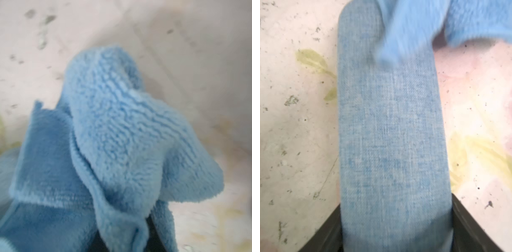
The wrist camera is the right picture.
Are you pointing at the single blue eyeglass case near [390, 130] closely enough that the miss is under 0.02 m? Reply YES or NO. NO
